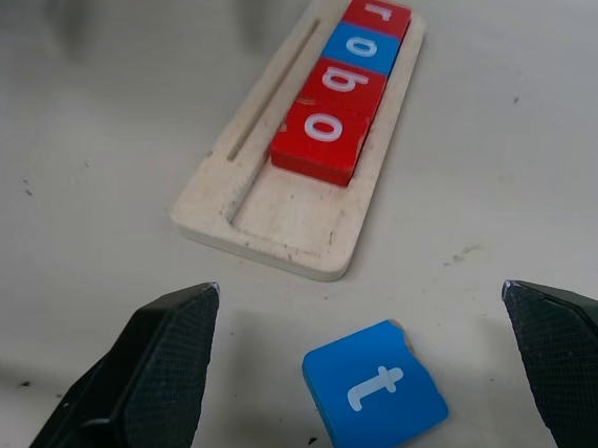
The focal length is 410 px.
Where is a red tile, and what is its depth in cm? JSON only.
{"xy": [318, 141], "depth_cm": 15.7}
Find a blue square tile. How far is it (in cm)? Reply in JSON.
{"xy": [376, 398], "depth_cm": 11.2}
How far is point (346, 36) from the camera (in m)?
0.198
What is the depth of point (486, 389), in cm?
12.3
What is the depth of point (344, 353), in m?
0.117
